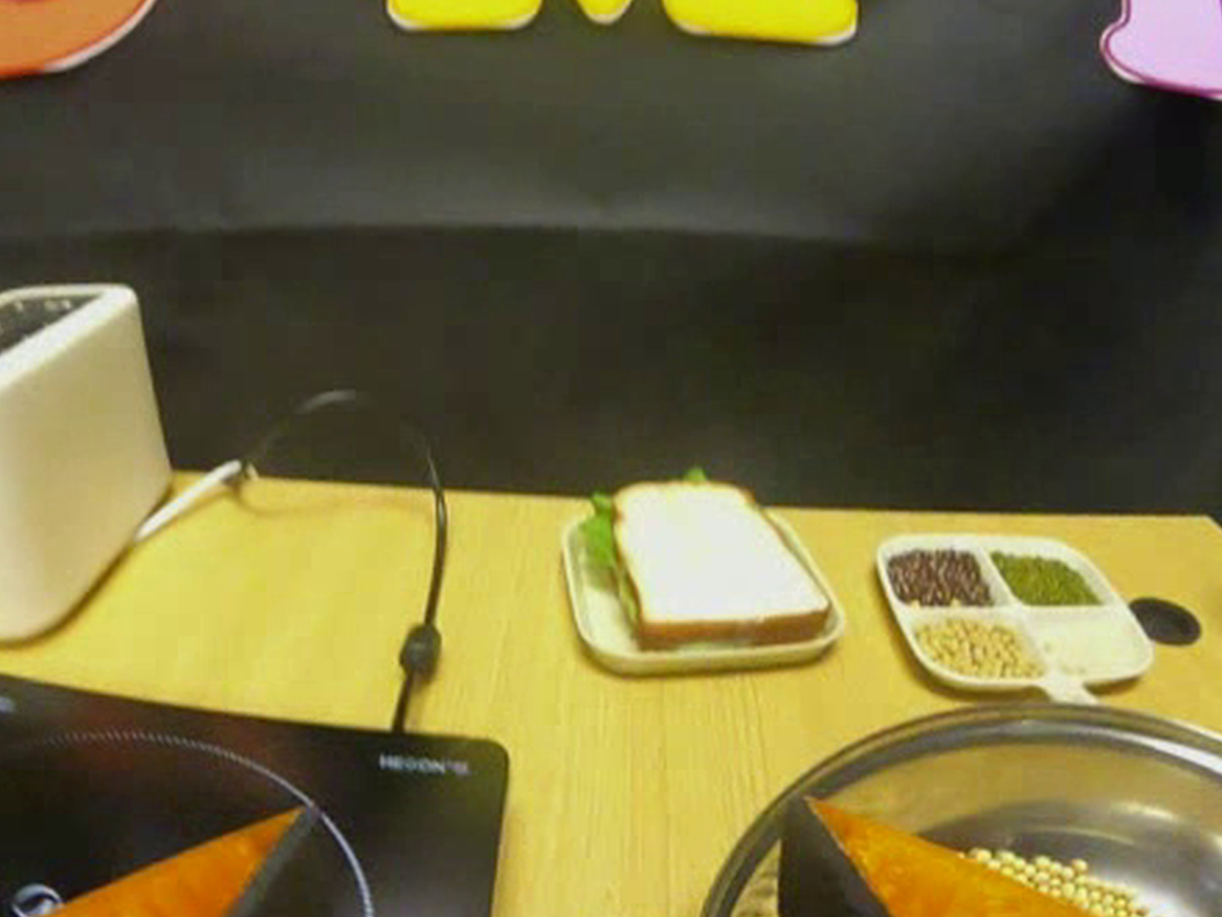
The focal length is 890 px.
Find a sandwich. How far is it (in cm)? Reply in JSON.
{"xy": [720, 584], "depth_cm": 46.8}
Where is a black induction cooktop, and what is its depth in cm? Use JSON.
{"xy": [29, 787], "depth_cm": 27.6}
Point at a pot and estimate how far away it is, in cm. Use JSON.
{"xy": [1101, 787], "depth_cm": 29.5}
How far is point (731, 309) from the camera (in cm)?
67.3
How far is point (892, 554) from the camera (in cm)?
52.9
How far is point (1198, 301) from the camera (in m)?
0.647
